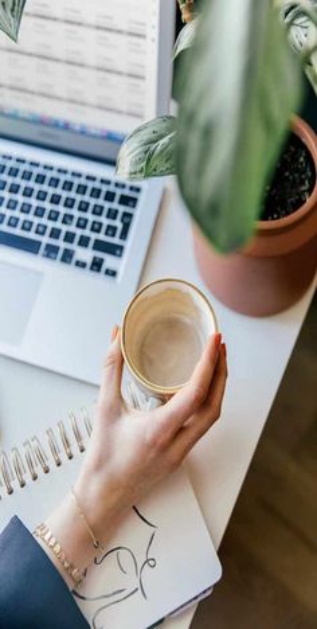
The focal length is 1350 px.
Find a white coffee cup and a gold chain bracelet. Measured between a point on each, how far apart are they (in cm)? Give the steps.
White coffee cup: pixel (164, 339), depth ≈ 102.9 cm
Gold chain bracelet: pixel (59, 553), depth ≈ 100.6 cm
Offset in the image plane ≈ 17.7 cm
Depth offset = 102.9 - 100.6 = 2.3 cm
Distance = sqrt(offset in the image plane^2 + depth offset^2) = sqrt(17.7^2 + 2.3^2) = 17.8 cm
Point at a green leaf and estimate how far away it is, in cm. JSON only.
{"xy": [149, 151], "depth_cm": 94.6}
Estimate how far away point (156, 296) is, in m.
1.013
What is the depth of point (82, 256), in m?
1.098
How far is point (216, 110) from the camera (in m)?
0.641
